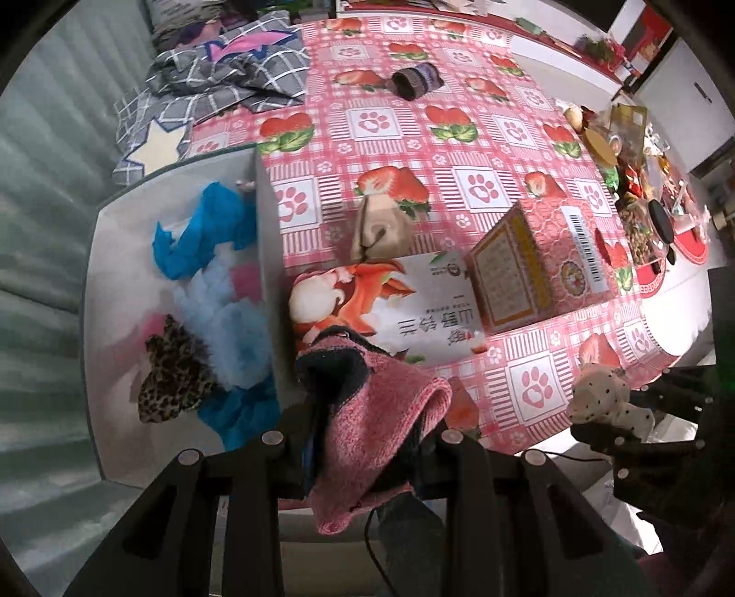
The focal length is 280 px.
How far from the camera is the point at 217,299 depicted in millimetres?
226

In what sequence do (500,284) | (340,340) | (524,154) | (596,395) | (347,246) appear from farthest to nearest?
1. (524,154)
2. (347,246)
3. (500,284)
4. (596,395)
5. (340,340)

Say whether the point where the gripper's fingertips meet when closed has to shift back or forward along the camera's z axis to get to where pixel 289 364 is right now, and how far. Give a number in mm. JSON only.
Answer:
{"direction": "forward", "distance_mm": 67}

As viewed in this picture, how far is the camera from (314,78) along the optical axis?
348 millimetres

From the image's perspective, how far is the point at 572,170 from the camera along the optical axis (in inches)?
13.18

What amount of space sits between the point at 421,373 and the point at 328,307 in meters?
0.130

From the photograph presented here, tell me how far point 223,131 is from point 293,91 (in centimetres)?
11.9

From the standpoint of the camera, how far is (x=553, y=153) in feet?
1.116

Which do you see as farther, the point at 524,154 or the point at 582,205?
the point at 524,154

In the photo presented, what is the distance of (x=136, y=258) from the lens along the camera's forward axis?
268mm

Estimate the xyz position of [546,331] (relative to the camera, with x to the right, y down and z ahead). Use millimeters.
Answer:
(220, 21, 281)

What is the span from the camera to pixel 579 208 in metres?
0.145

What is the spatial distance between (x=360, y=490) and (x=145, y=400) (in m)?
0.246

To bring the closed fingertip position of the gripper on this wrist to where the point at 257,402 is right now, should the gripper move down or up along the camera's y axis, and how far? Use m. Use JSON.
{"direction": "down", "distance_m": 0.040}

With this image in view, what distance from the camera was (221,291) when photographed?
233 mm

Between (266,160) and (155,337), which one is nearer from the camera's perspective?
(155,337)

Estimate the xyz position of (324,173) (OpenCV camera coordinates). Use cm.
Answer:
(-4.4, -16.7, 30.7)

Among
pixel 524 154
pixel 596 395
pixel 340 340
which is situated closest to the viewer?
pixel 340 340

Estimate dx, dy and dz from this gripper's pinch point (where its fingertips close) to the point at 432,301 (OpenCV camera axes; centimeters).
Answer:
(5.6, -4.4, 8.3)

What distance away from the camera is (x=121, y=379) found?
8.36 inches

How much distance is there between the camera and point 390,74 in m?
0.357

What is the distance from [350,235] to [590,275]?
22.9 centimetres

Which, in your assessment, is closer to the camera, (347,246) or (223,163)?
(223,163)

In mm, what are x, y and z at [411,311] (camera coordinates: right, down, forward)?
(39, -1, 211)

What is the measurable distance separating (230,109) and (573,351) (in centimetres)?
60.7

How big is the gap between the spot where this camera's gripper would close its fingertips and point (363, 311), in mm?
87

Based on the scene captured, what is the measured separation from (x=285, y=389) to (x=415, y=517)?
39.9 cm
